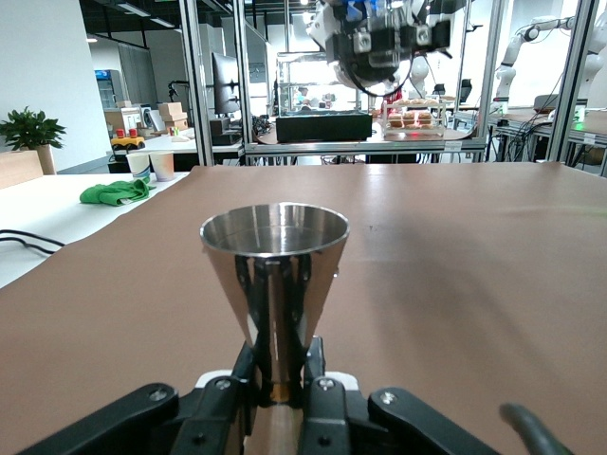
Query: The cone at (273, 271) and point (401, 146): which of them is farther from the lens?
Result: point (401, 146)
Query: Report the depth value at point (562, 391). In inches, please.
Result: I'd say 12.0 inches.
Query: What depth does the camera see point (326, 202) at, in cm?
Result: Maybe 83.9 centimeters.
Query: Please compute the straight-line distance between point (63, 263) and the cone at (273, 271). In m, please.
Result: Close to 0.596 meters.
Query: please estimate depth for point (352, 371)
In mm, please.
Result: Approximately 334 millimeters.
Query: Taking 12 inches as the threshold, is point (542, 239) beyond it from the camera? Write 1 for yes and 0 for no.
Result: 1
